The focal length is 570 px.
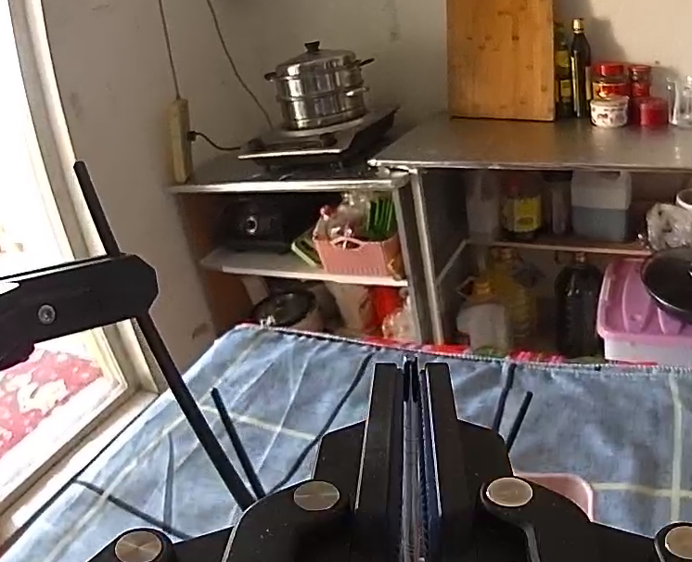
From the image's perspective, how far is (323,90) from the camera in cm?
141.5

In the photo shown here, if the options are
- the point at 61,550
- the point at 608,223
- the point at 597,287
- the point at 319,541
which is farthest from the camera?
the point at 597,287

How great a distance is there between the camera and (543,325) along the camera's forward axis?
167.2 cm

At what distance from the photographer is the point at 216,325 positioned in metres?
1.829

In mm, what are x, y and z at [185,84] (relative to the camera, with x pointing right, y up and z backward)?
(-481, 566, -1569)

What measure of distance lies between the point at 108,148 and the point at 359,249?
0.718 m

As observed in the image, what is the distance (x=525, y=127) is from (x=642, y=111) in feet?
1.007

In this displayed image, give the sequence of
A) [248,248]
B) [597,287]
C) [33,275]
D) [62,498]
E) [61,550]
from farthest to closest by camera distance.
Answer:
[248,248] > [597,287] > [62,498] > [61,550] > [33,275]

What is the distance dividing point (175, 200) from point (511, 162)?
967 mm

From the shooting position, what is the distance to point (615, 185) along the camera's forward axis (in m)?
1.342

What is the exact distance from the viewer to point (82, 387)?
1.898 m

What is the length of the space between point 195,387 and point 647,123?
1.202 metres

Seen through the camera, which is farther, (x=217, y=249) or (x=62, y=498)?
(x=217, y=249)

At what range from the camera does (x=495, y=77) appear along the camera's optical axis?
1435 mm

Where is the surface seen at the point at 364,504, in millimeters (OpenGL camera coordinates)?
(2, -34, -82)

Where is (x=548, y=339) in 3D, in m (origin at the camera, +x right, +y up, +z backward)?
(0.616, -0.187, -1.669)

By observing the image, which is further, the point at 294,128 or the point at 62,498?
the point at 294,128

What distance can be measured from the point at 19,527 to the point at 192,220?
1.015m

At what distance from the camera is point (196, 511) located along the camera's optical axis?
47.6 centimetres

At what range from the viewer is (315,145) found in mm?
1367

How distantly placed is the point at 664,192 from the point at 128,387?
65.58 inches

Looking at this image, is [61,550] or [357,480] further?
[61,550]

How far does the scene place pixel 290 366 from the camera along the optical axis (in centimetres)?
65.4
